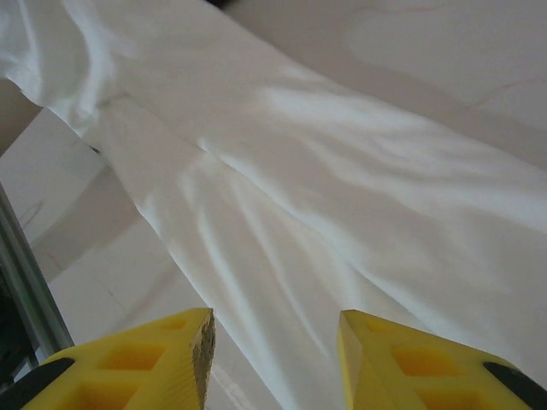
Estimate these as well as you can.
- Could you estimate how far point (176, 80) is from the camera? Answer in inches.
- The camera is 15.3 inches from point (176, 80).
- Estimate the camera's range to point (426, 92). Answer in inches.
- About 9.9 inches.
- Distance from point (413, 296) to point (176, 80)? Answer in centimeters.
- approx 33.8 centimeters
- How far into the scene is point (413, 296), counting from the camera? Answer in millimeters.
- That's 198 millimeters.
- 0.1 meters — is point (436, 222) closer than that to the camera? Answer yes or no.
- No
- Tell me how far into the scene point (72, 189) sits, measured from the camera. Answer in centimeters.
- Maybe 39.9 centimeters.
